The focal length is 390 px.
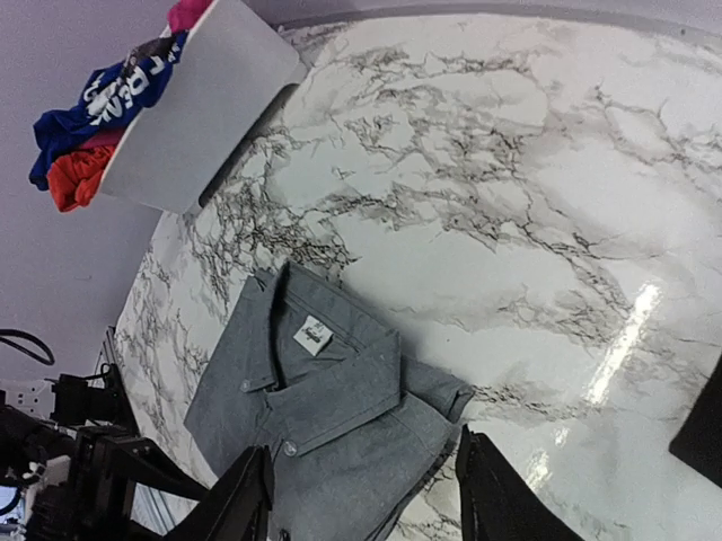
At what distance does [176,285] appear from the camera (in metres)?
0.555

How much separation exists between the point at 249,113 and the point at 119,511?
474mm

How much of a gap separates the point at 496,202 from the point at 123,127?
43.4 centimetres

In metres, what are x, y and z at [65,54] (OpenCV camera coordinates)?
(-0.510, -0.381, 0.489)

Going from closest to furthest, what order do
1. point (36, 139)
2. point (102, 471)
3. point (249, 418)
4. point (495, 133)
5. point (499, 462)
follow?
point (499, 462) → point (102, 471) → point (495, 133) → point (249, 418) → point (36, 139)

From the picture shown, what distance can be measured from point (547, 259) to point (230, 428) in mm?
312

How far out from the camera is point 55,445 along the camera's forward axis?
0.210m

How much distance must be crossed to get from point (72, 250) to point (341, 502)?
0.712 meters

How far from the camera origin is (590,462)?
0.578 ft

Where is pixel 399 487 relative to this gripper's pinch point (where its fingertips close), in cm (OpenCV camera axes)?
(2.9, 8.7, 12.5)

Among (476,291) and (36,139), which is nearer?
(476,291)

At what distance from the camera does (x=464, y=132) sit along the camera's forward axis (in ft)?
0.982

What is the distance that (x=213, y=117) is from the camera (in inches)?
17.97

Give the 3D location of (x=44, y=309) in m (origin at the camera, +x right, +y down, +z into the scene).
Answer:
(-0.651, 0.088, 0.643)

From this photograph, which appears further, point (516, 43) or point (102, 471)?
point (516, 43)

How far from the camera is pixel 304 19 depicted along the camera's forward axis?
55.3cm

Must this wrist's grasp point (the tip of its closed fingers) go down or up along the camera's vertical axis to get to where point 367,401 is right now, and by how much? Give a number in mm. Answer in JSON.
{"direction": "down", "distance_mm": 35}

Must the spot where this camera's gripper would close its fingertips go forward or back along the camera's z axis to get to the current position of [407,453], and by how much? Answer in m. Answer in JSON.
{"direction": "forward", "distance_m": 0.133}

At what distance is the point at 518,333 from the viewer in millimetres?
230

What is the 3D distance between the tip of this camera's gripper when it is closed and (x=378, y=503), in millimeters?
163

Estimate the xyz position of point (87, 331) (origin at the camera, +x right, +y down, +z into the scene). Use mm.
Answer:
(-597, 144, 731)

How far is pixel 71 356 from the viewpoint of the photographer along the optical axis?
0.727 m

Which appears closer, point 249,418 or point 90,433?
point 90,433

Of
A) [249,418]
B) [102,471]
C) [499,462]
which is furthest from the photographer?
[249,418]

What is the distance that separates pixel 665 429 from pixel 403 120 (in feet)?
1.068

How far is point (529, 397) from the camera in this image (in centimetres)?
21.3

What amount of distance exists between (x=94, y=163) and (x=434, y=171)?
0.424 metres
